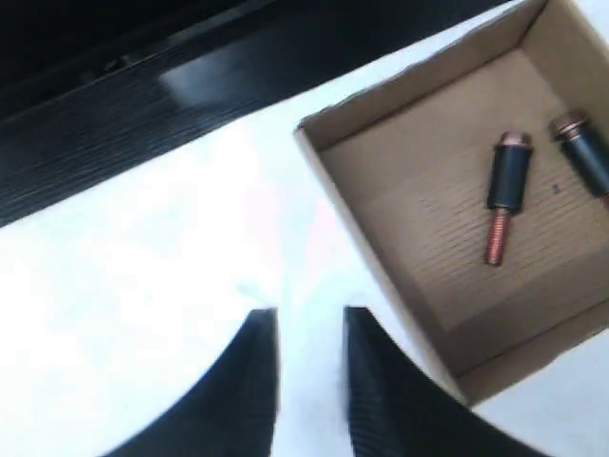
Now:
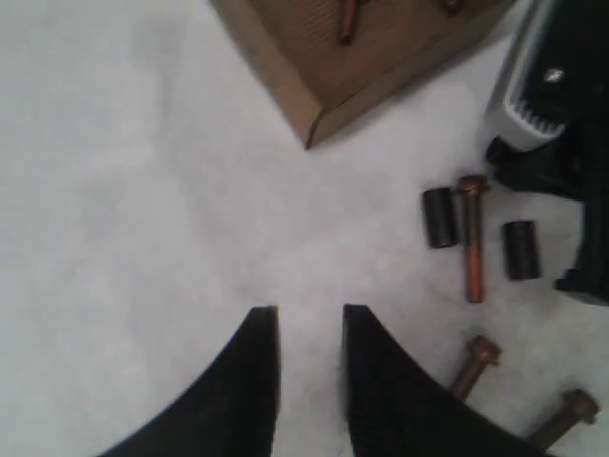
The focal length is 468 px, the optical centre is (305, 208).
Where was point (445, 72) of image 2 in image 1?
out of view
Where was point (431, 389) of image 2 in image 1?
on the gripper
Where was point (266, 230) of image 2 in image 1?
hidden
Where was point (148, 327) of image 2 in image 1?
out of view
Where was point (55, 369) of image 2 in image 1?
out of view
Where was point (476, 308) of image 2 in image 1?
out of view
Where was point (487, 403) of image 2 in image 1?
out of view
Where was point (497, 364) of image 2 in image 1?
out of view
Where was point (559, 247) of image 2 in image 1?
out of view
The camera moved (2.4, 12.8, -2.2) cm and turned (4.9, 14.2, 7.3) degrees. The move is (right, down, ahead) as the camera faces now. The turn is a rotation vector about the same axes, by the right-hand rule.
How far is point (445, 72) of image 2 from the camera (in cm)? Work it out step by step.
Match in image 1: out of view, so can't triangulate
Estimated depth ~ 31.2 cm
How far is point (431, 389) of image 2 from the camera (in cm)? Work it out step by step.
Match in image 1: it moves with the camera, so can't triangulate
Estimated depth ~ 7.7 cm
